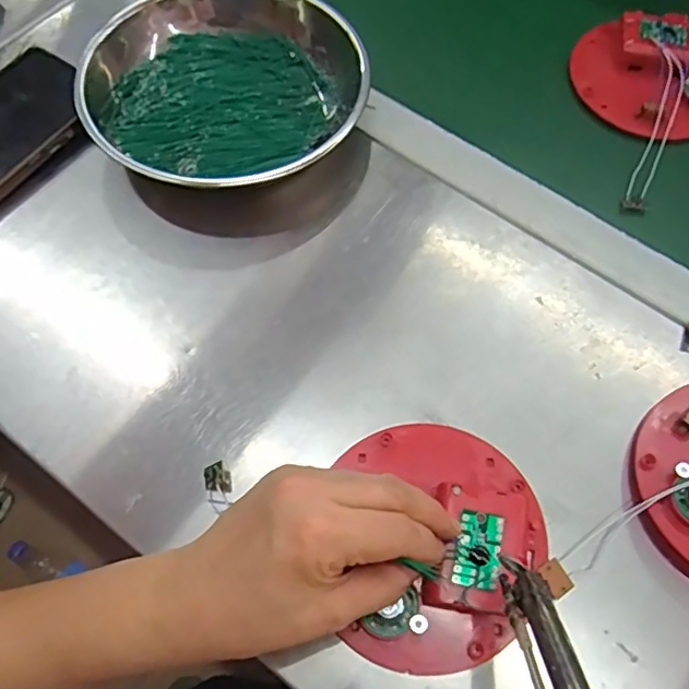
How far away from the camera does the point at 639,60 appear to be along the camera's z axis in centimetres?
47.4

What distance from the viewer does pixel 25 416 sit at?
359 millimetres

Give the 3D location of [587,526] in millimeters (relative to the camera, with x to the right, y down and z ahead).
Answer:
(131, 98, 325)

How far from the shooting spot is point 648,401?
0.35 m

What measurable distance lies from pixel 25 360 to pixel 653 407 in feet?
1.20

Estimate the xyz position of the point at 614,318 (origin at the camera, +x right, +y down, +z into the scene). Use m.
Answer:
(0.169, -0.016, 0.382)

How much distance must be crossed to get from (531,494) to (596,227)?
0.649 ft

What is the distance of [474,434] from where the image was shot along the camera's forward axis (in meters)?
0.34

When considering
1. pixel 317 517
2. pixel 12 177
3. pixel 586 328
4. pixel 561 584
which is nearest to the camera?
pixel 317 517

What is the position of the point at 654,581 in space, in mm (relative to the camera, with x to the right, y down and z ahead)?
(163, 124, 314)

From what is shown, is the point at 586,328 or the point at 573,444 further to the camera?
the point at 586,328

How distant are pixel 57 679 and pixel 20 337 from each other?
0.644 ft

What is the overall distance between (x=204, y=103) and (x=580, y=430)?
329 mm

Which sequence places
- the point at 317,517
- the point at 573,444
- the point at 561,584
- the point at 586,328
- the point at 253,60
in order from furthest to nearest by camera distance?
the point at 253,60 > the point at 586,328 > the point at 573,444 > the point at 561,584 > the point at 317,517

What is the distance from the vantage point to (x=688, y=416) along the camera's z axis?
0.33m

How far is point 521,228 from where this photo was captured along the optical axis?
41.5cm

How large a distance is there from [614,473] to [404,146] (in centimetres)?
26.3

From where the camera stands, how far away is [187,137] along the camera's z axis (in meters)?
0.42

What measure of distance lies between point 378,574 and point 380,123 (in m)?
0.32

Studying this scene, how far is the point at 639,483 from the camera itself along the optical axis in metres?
0.33

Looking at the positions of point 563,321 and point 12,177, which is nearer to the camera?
point 563,321

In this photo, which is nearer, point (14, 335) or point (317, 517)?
point (317, 517)

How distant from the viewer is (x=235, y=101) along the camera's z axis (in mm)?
442
